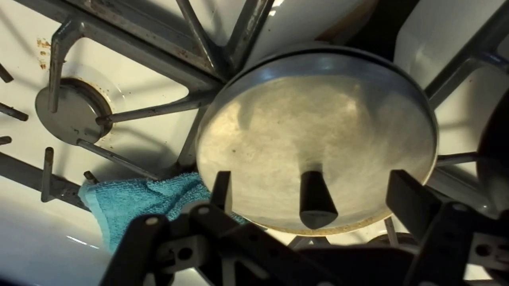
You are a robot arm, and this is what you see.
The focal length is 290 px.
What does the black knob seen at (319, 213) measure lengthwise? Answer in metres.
0.03
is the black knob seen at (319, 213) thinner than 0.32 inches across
No.
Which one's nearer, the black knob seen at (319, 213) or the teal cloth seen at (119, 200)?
black knob
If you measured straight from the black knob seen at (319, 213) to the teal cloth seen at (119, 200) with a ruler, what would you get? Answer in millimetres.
207
